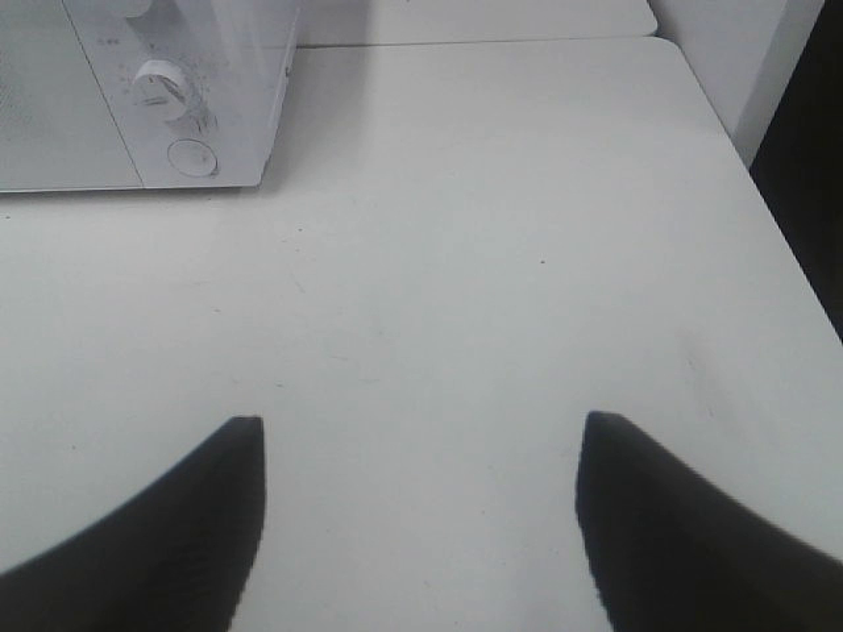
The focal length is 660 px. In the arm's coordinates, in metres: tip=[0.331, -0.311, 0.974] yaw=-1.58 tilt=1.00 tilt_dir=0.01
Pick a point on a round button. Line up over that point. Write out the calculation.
Round button: pixel (191, 157)
Going straight down, the gripper lands: below the image
Gap right in the image ≈ -0.172 m
Gap up in the image ≈ 0.334 m
Image right, in the arm's axes = (cos(yaw), sin(yaw)) = (cos(-1.58), sin(-1.58)) = (-0.009, -1.000)
Image up, in the arm's axes = (-sin(yaw), cos(yaw)) = (1.000, -0.009)
Move = gap right × image right + gap up × image up = -0.172 × (-0.009, -1.000) + 0.334 × (1.000, -0.009) = (0.336, 0.169) m
Goal = tip + move = (0.331, -0.311) + (0.336, 0.169) = (0.667, -0.142) m
Distance to move = √(0.336² + 0.169²) = 0.376 m
Already lined up (within 0.02 m)? 0.376 ≥ 0.02, so no
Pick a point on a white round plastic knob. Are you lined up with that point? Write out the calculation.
White round plastic knob: pixel (165, 92)
Going straight down, the gripper lands: below the image
Gap right in the image ≈ -0.168 m
Gap up in the image ≈ 0.322 m
Image right, in the arm's axes = (cos(yaw), sin(yaw)) = (cos(-1.58), sin(-1.58)) = (-0.009, -1.000)
Image up, in the arm's axes = (-sin(yaw), cos(yaw)) = (1.000, -0.009)
Move = gap right × image right + gap up × image up = -0.168 × (-0.009, -1.000) + 0.322 × (1.000, -0.009) = (0.324, 0.165) m
Goal = tip + move = (0.331, -0.311) + (0.324, 0.165) = (0.655, -0.146) m
Distance to move = √(0.324² + 0.165²) = 0.364 m
Lined up (within 0.02 m)? 0.364 ≥ 0.02, so no
